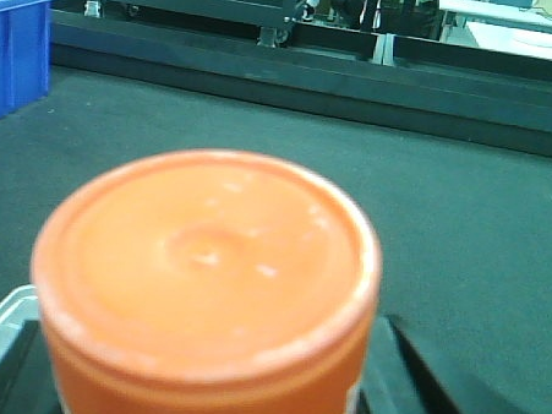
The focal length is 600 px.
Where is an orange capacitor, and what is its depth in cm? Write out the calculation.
Pixel: (206, 279)
Opposite edges: (43, 328), (369, 328)
Size in the image = 369 - 43 = 326 px
True size: about 4.0 cm
Distance = focal length * true size / size in the image = 600 * 4.0 / 326 = 7.4 cm
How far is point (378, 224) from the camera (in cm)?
71.5
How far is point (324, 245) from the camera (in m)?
0.08
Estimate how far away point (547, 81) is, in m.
1.58
